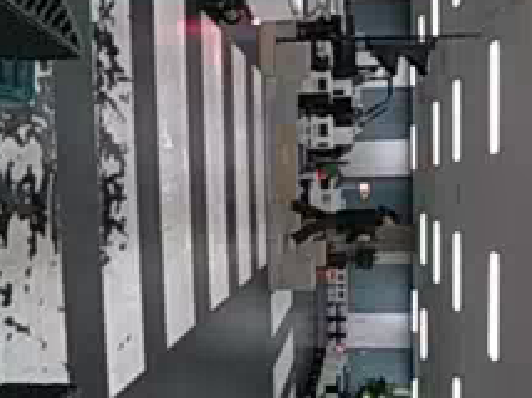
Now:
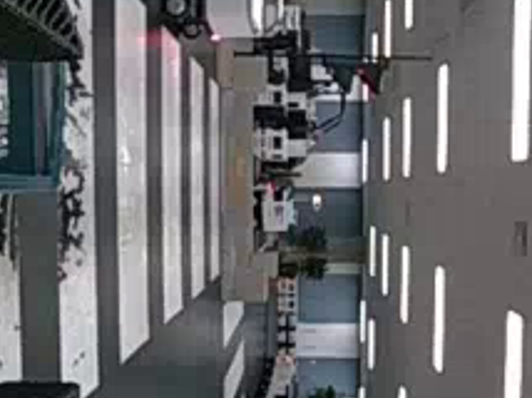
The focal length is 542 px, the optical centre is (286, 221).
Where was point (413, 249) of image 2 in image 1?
[465, 235]
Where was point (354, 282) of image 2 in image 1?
[404, 271]
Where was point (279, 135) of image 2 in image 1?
[325, 123]
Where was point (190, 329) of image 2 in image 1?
[237, 317]
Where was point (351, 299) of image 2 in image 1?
[402, 289]
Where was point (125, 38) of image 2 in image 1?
[164, 25]
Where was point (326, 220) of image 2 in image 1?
[375, 208]
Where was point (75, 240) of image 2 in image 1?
[118, 224]
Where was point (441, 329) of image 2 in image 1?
[496, 317]
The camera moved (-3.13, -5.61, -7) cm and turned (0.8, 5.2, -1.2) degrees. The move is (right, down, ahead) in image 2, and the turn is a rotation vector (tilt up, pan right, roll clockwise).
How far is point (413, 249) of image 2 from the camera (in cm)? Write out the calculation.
In image 1: (465, 235)
Lens distortion: small
Corrected for the turn = (465, 235) rotated by (-0.8, -5.2, 1.2) degrees = (412, 245)
Disparity in y = 245 - 249 = -4 px, too small to triangulate
Depth by eye ≈ 801.8 cm
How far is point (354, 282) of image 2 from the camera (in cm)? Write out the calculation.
In image 1: (404, 271)
Lens distortion: small
Corrected for the turn = (404, 271) rotated by (-0.8, -5.2, 1.2) degrees = (352, 280)
Disparity in x = 352 - 354 = -2 px, too small to triangulate
Depth by eye ≈ 1337.3 cm
